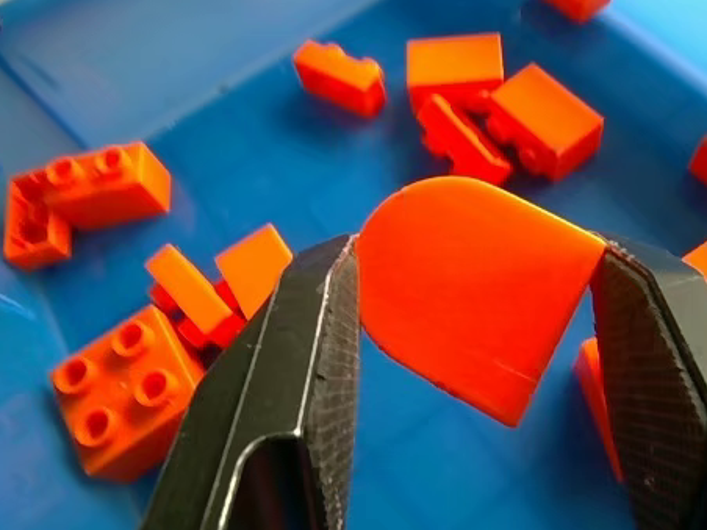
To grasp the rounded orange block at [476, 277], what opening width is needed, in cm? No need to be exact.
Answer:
Just about 4 centimeters.
